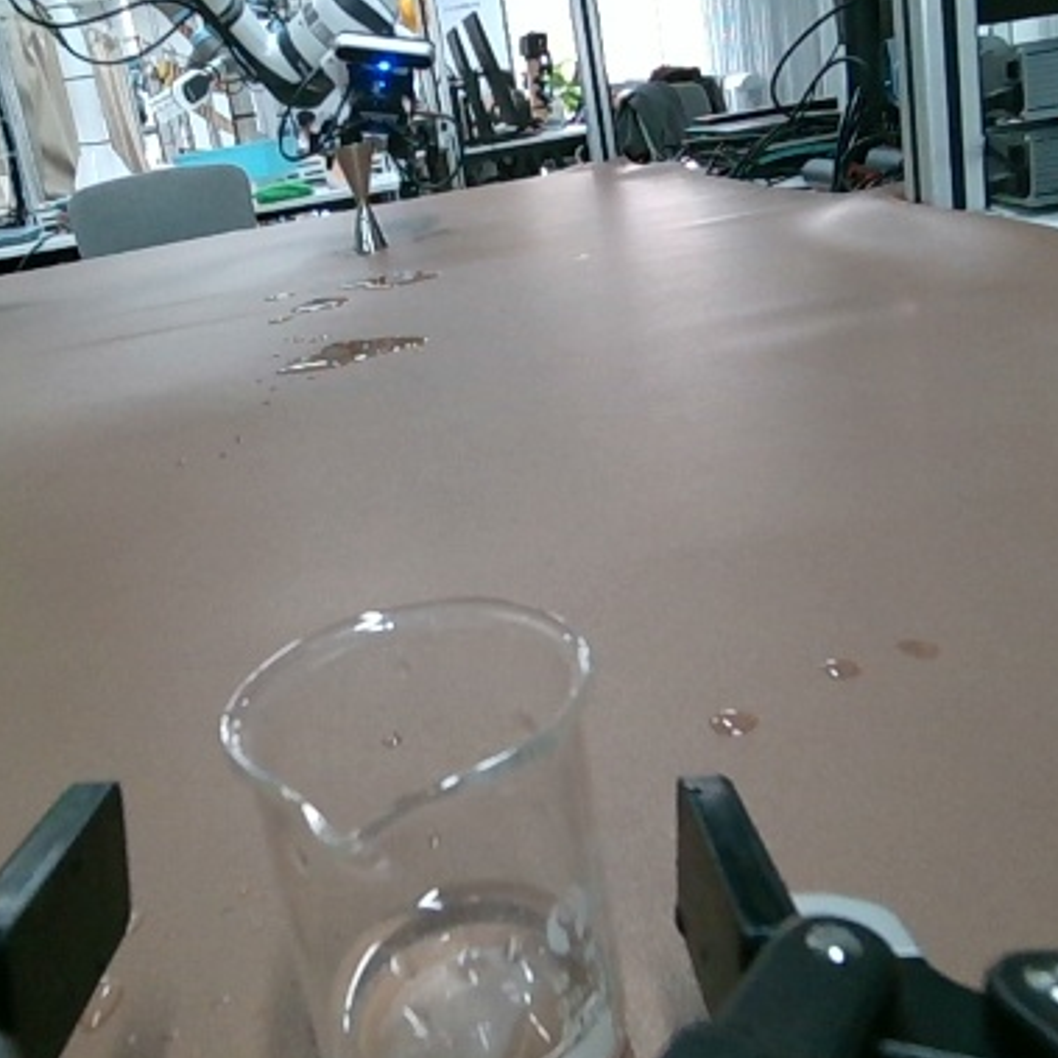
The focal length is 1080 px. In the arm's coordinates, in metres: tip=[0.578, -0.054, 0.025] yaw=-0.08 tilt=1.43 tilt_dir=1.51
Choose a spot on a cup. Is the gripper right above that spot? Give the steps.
Cup: at (403, 743)
Where the gripper would land: (433, 942)
Gap right in the picture: about -0.011 m
Gap up in the picture: about 0.071 m
Picture right, in the arm's axes = (cos(yaw), sin(yaw)) = (cos(-0.08), sin(-0.08)) = (0.997, -0.080)
Picture up, in the arm's axes = (-sin(yaw), cos(yaw)) = (0.080, 0.997)
Move = gap right * picture right + gap up * picture up = -0.011 * (0.997, -0.080) + 0.071 * (0.080, 0.997) = (-0.005, 0.072) m
Goal = tip + move = (0.578, -0.054) + (-0.005, 0.072) = (0.573, 0.018) m
Length of the move = sqrt((-0.005)^2 + 0.072^2) = 0.072 m
Lined up (within 0.02 m)? 0.072 >= 0.02, so no
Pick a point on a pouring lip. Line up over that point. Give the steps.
Pouring lip: at (386, 618)
Where the gripper would land: (433, 942)
Gap right in the picture: about -0.018 m
Gap up in the picture: about 0.133 m
Picture right, in the arm's axes = (cos(yaw), sin(yaw)) = (cos(-0.08), sin(-0.08)) = (0.997, -0.080)
Picture up, in the arm's axes = (-sin(yaw), cos(yaw)) = (0.080, 0.997)
Move = gap right * picture right + gap up * picture up = -0.018 * (0.997, -0.080) + 0.133 * (0.080, 0.997) = (-0.007, 0.134) m
Goal = tip + move = (0.578, -0.054) + (-0.007, 0.134) = (0.571, 0.080) m
Length of the move = sqrt((-0.007)^2 + 0.134^2) = 0.134 m
Lined up before moving (within 0.02 m)? 0.134 >= 0.02, so no
